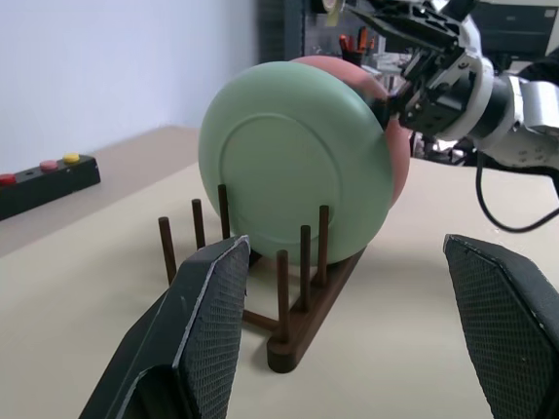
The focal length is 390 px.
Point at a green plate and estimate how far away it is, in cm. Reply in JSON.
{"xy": [290, 139], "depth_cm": 30.1}
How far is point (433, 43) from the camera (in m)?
0.265
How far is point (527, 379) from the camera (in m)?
0.065
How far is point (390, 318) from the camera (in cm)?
33.2
